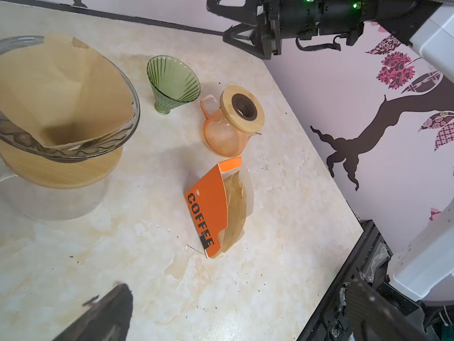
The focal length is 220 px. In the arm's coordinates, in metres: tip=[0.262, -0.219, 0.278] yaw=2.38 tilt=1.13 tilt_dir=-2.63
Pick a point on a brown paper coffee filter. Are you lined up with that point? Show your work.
Brown paper coffee filter: pixel (236, 192)
Where the gripper would land if it went straight down: (126, 319)
Error right in the image ≈ 0.104 m
Error up in the image ≈ 0.153 m
Image right, in the arm's axes = (cos(yaw), sin(yaw)) = (cos(2.38), sin(2.38)) = (-0.724, 0.690)
Image up, in the arm's axes = (-sin(yaw), cos(yaw)) = (-0.690, -0.724)
Move = error right × image right + error up × image up = 0.104 × (-0.724, 0.690) + 0.153 × (-0.690, -0.724) = (-0.181, -0.039) m
New position = tip + move = (0.262, -0.219) + (-0.181, -0.039) = (0.081, -0.258) m
Length of the move = √((-0.181)² + (-0.039)²) = 0.185 m
Lined up (within 0.02 m)? 0.185 ≥ 0.02, so no
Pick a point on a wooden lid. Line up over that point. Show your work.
Wooden lid: pixel (240, 106)
Where the gripper would land if it went straight down: (126, 319)
Error right in the image ≈ 0.119 m
Error up in the image ≈ 0.344 m
Image right, in the arm's axes = (cos(yaw), sin(yaw)) = (cos(2.38), sin(2.38)) = (-0.724, 0.690)
Image up, in the arm's axes = (-sin(yaw), cos(yaw)) = (-0.690, -0.724)
Move = error right × image right + error up × image up = 0.119 × (-0.724, 0.690) + 0.344 × (-0.690, -0.724) = (-0.324, -0.167) m
New position = tip + move = (0.262, -0.219) + (-0.324, -0.167) = (-0.062, -0.386) m
Length of the move = √((-0.324)² + (-0.167)²) = 0.365 m
Lined up before the move (within 0.02 m)? 0.365 ≥ 0.02, so no
